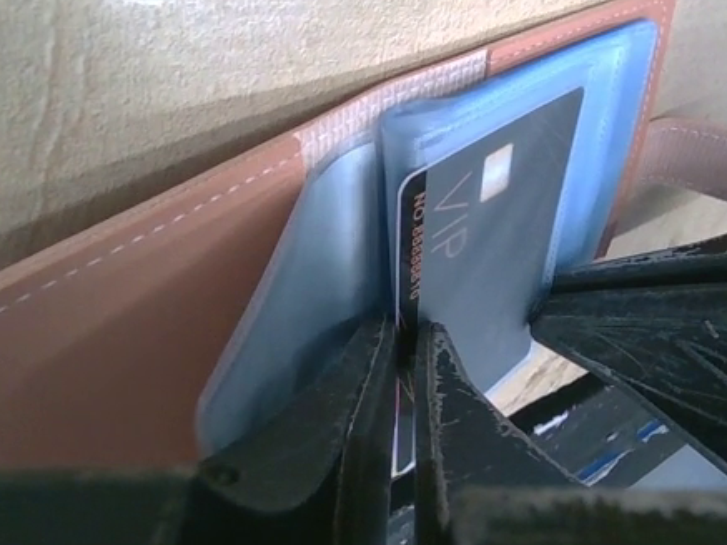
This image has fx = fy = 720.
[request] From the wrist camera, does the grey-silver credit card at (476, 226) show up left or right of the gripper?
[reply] Right.
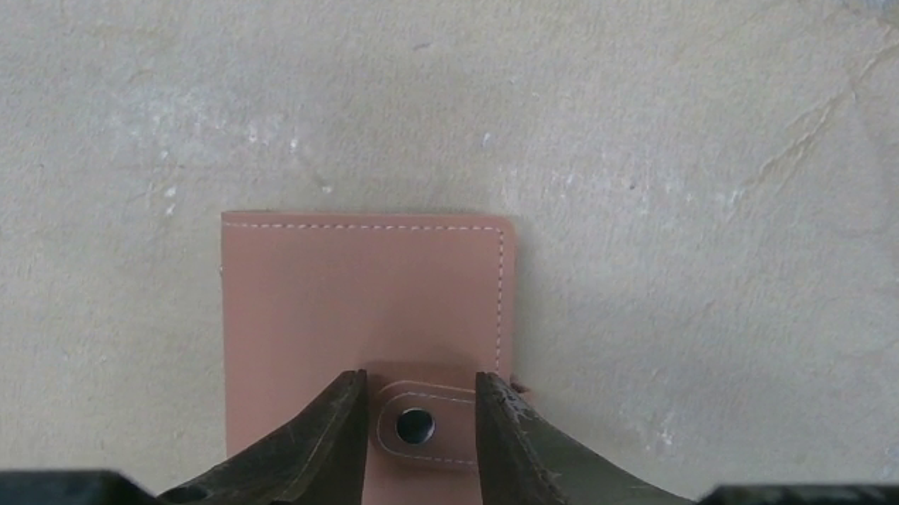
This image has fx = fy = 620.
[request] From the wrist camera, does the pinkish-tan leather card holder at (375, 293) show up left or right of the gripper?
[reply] Left.
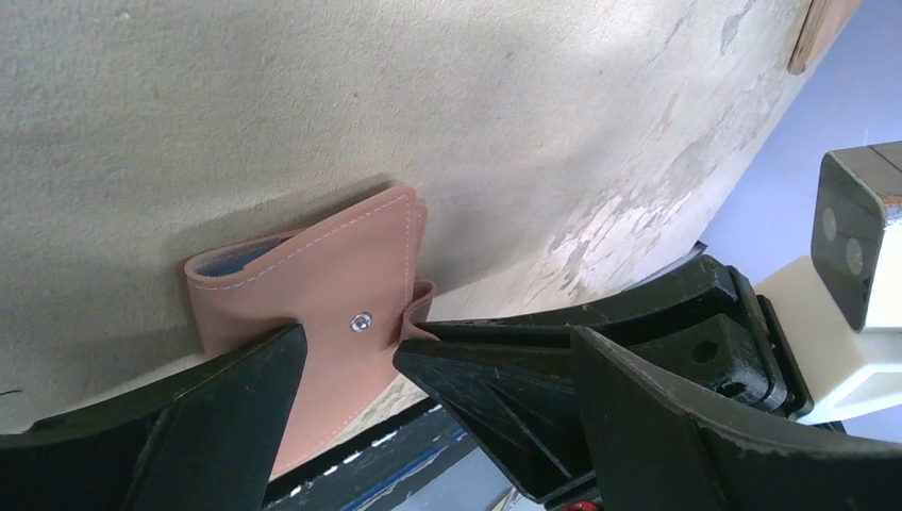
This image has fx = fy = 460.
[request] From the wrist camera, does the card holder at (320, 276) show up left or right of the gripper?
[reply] Left.
